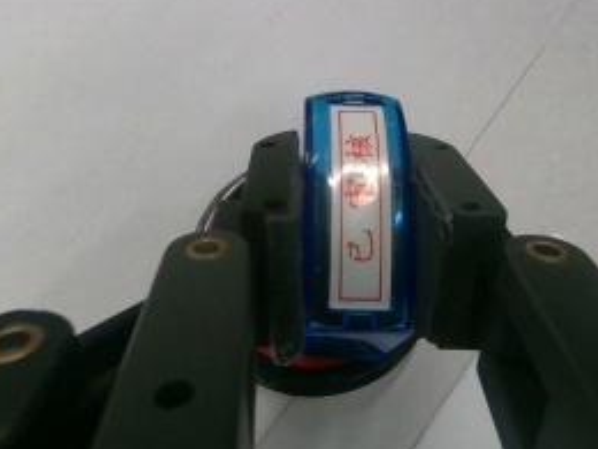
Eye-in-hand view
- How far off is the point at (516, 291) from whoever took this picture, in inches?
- 2.9 inches
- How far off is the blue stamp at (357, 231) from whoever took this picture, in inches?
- 3.9 inches
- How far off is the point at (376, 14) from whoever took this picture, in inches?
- 7.4 inches
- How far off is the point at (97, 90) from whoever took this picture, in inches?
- 6.7 inches
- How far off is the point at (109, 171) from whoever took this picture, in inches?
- 6.2 inches
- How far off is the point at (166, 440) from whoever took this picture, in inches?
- 1.9 inches
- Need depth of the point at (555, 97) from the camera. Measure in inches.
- 7.0 inches
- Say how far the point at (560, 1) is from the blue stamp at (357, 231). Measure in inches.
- 6.4 inches
